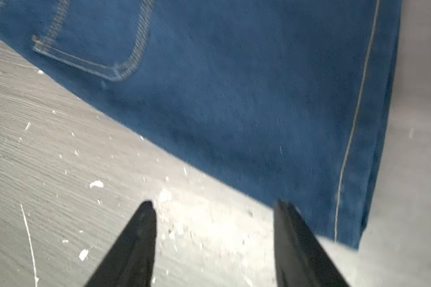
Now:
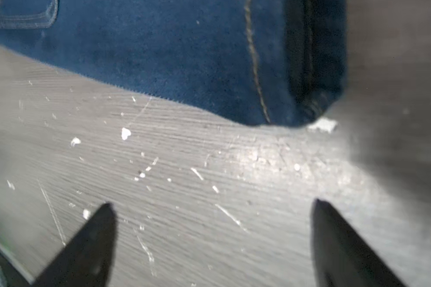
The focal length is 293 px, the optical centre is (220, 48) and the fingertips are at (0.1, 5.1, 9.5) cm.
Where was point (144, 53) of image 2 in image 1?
[225, 150]
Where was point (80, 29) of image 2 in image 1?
[154, 101]
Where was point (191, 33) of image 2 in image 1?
[273, 154]
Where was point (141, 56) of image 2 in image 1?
[223, 152]
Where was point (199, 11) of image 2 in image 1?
[283, 142]
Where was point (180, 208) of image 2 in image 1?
[204, 272]
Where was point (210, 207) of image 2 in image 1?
[235, 276]
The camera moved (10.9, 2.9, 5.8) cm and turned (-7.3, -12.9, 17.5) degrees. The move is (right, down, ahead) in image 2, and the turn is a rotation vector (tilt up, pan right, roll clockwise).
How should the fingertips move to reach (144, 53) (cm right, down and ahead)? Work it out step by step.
In image 1: (225, 150)
Lens distortion: small
Without the rotation = (225, 150) rotated by (7.3, 12.9, -17.5) degrees = (316, 97)
Parallax in x = 316 − 144 = 172 px
Pixels from centre = 316 − 220 = 96 px
Depth = (focal length × move right − pixels from centre × move ahead) / parallax = (293 × 10.9 − 96 × 5.8) / 172 = (3193.7 − 556.8) / 172 = 2636.9 / 172 = 15.3 cm
Right of the camera = (x − centre x) × depth / focal length = (144 − 220) × 15.3 / 293 = -4.0 cm
Down from the camera = (y − centre y) × depth / focal length = (53 − 48) × 15.3 / 293 = 0.3 cm
Offset = (right, down, depth) − fingertips = (-4.0, 0.3, 15.3) − (0.1, 5.1, 9.5) = (-4.1, -4.8, 5.8) cm
Between the fingers? no
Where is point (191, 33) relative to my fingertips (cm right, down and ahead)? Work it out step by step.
In image 1: (273, 154)
Lens distortion: small
Without the rotation = (273, 154) rotated by (7.3, 12.9, -17.5) degrees = (367, 89)
Parallax in x = 367 − 191 = 176 px
Pixels from centre = 367 − 220 = 147 px
Depth = (focal length × move right − pixels from centre × move ahead) / parallax = (293 × 10.9 − 147 × 5.8) / 176 = (3193.7 − 852.6) / 176 = 2341.1 / 176 = 13.3 cm
Right of the camera = (x − centre x) × depth / focal length = (191 − 220) × 13.3 / 293 = -1.3 cm
Down from the camera = (y − centre y) × depth / focal length = (33 − 48) × 13.3 / 293 = -0.7 cm
Offset = (right, down, depth) − fingertips = (-1.3, -0.7, 13.3) − (0.1, 5.1, 9.5) = (-1.4, -5.8, 3.8) cm
Between the fingers? no
